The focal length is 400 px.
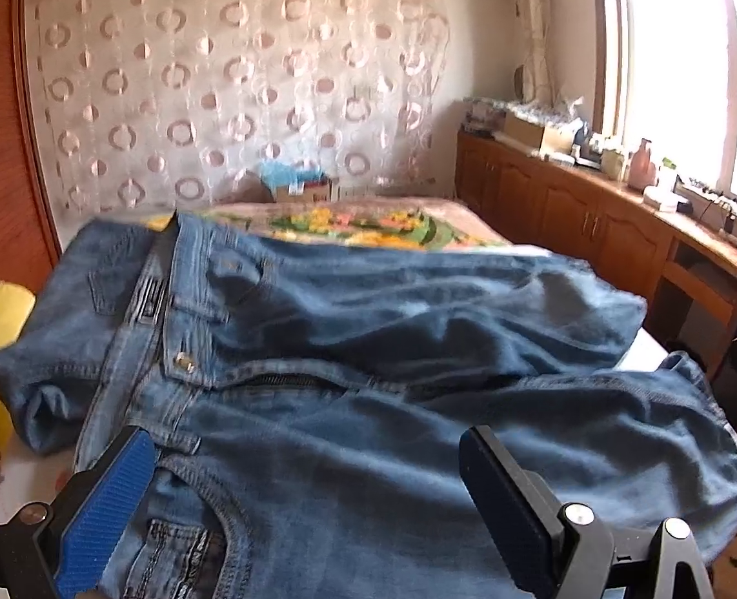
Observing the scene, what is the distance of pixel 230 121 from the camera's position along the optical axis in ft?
5.991

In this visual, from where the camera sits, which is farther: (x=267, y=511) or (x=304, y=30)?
(x=304, y=30)

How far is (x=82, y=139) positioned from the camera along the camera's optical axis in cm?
156.4

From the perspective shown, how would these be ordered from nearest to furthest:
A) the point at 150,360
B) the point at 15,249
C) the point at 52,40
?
1. the point at 150,360
2. the point at 15,249
3. the point at 52,40

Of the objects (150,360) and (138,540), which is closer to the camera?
(138,540)

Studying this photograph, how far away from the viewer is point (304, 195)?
6.234ft

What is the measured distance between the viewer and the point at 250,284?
0.367m

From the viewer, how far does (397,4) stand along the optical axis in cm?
175.8

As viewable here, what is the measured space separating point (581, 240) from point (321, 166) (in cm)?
138.2

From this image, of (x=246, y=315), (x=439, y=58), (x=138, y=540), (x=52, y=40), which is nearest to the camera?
(x=138, y=540)

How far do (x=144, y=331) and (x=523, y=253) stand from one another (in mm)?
522

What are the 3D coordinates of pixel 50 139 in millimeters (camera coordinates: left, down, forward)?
(1624, -905, 1484)

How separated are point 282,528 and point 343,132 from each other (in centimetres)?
213.1

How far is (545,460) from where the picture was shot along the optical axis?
241mm

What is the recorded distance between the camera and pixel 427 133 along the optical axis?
2170 mm

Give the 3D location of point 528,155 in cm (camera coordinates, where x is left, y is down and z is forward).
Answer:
(-80.3, -70.3, 177.0)

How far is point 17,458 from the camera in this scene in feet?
0.647

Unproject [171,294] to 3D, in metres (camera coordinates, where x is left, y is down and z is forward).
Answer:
(0.172, -0.007, 0.321)

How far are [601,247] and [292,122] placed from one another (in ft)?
5.271

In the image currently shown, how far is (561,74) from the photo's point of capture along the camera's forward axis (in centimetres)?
178.0

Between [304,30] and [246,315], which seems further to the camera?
[304,30]

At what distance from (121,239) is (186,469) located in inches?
11.44

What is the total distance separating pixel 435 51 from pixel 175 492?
238.1 centimetres
